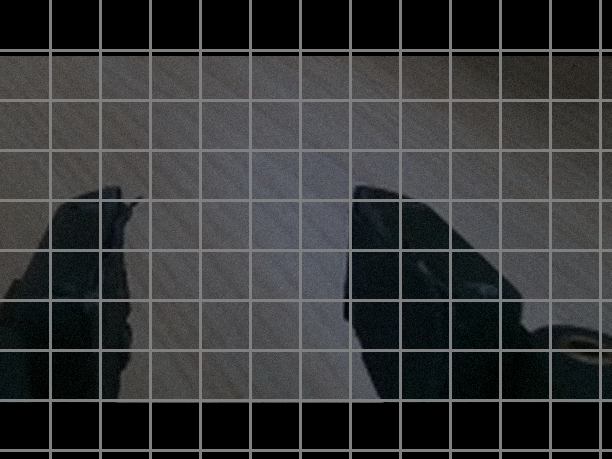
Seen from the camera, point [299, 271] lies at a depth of 0.187 metres.
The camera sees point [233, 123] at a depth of 0.212 metres.
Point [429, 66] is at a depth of 0.212 metres.
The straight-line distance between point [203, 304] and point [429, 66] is 0.102 metres.
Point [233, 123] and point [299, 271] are 0.056 metres apart.
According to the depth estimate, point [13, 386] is 0.061 metres from the camera.
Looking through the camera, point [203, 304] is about 0.186 metres away.
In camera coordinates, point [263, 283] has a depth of 0.187 metres.
